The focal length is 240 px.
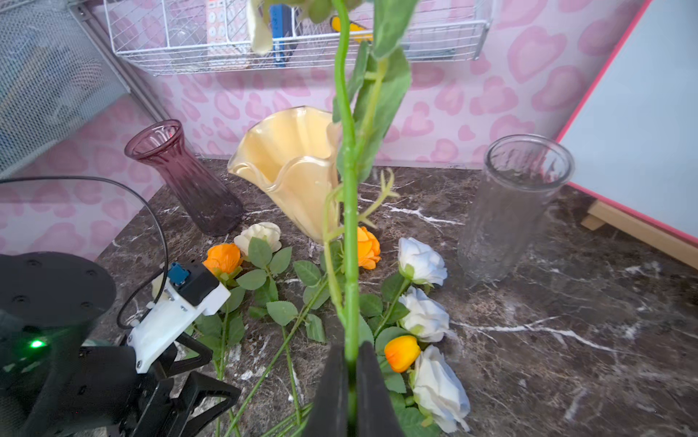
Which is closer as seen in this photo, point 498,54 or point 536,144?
point 536,144

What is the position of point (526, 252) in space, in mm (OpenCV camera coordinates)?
(290, 51, 393)

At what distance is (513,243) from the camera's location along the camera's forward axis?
298 mm

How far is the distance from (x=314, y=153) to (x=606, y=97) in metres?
0.398

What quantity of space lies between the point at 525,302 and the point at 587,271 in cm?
10.6

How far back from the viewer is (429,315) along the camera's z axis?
31.3 centimetres

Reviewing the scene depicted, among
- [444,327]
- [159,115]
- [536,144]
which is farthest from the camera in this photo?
[159,115]

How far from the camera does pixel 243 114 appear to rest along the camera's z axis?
64.7 cm

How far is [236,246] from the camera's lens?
1.551ft

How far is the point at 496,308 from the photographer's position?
0.355 meters

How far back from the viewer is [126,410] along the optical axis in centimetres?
20.3

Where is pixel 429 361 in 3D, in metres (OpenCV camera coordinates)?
(0.098, 0.156, 0.288)

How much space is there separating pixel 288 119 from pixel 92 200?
61.8 cm

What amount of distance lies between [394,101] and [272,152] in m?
0.301

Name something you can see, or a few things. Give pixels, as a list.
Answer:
- clear vase (513, 204)

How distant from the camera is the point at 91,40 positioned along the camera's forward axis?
49.4 cm

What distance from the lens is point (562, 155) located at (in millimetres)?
246

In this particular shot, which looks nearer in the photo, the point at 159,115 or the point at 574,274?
the point at 574,274
